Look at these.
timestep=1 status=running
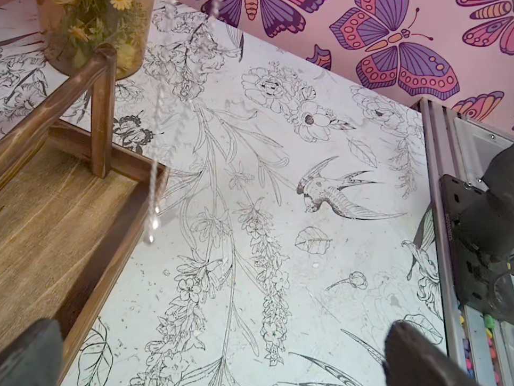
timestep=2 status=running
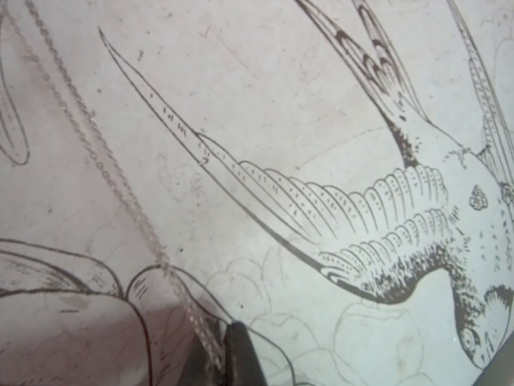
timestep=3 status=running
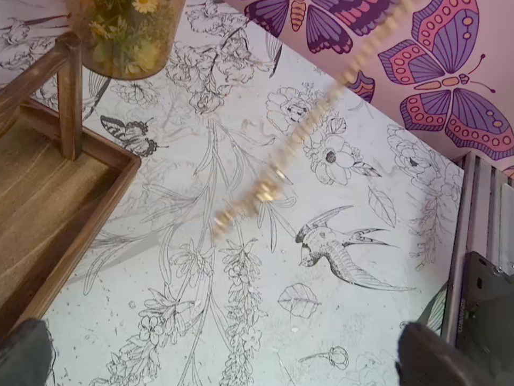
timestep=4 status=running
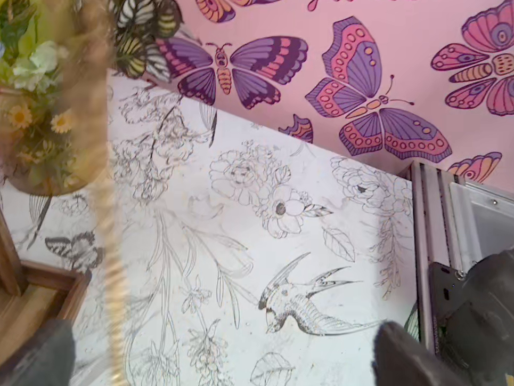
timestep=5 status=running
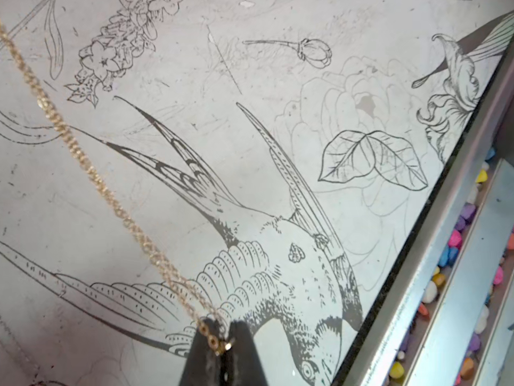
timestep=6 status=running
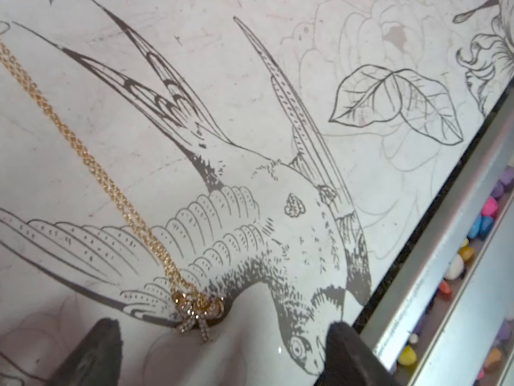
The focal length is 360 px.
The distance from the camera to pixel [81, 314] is 0.12 m.
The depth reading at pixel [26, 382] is 0.11 m.
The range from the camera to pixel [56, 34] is 0.12 m.
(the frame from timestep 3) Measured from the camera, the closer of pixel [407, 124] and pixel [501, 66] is pixel [501, 66].
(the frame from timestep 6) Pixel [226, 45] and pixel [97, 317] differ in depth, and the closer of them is pixel [97, 317].
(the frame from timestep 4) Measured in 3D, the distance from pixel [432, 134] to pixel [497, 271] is 0.33 m.
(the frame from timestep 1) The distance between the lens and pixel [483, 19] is 0.60 m.
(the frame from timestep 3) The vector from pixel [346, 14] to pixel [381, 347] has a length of 0.48 m.
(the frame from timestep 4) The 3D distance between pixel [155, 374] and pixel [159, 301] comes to 0.07 m.
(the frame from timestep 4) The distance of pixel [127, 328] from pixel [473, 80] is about 0.58 m.
